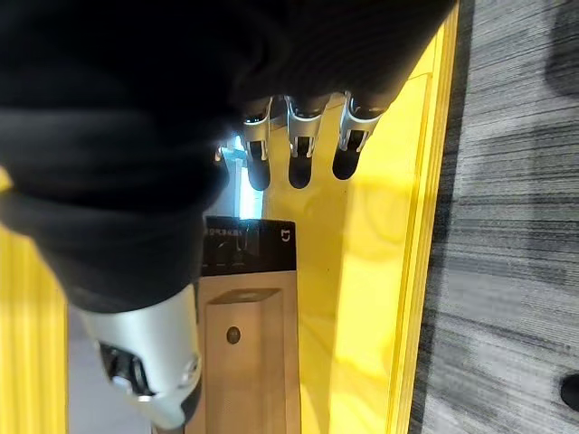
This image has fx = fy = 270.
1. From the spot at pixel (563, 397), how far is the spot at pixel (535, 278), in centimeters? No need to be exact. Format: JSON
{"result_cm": 18}
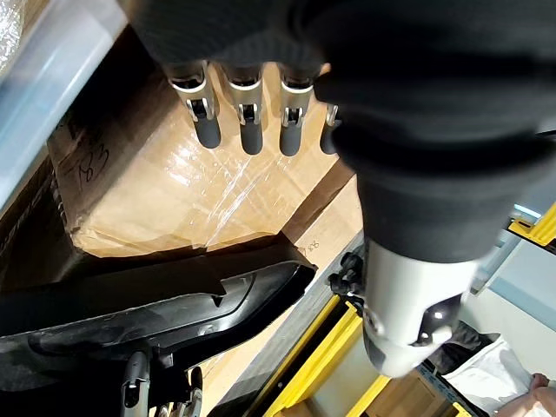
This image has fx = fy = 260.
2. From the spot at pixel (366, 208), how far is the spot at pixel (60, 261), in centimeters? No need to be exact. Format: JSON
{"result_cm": 22}
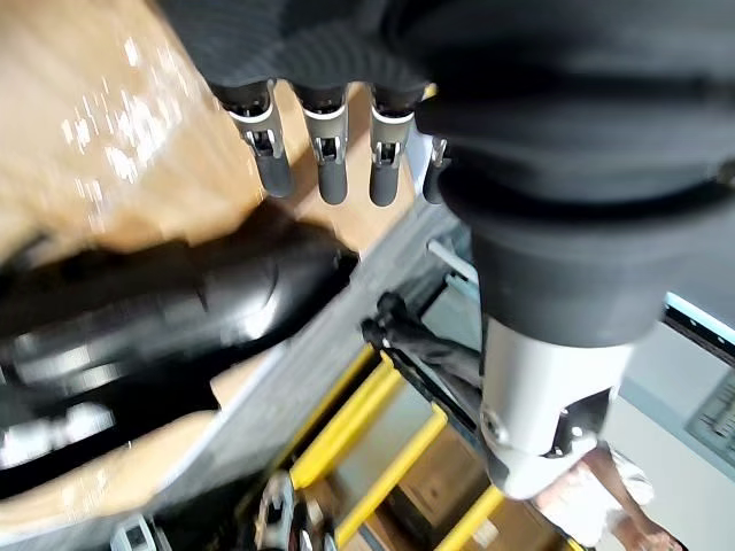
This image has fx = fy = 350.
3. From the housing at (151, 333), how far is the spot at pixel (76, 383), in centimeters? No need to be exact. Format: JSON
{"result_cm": 6}
